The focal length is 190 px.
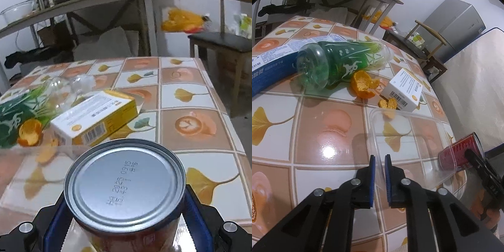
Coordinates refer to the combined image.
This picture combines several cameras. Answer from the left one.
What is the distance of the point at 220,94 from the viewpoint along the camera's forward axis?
3.987 feet

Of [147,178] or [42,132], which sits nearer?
[147,178]

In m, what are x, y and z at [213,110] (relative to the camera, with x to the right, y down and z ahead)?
(0.146, -0.028, 0.297)

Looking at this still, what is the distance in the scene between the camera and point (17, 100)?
31.7 centimetres

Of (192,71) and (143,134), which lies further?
(192,71)

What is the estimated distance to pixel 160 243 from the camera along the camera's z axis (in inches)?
3.85

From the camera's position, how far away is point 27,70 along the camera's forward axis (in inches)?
51.62

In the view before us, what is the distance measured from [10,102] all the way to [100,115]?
0.189 m

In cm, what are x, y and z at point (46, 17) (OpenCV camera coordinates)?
(-45.1, -62.5, 90.2)

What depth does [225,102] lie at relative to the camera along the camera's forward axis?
44.42 inches

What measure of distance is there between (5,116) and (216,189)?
1.137 feet

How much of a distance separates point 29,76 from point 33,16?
54.0 cm

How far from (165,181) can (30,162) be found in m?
0.244

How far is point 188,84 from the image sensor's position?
38.2 centimetres

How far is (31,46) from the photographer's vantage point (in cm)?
159.8

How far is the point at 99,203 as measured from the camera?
0.090m

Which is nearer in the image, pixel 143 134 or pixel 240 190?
pixel 240 190
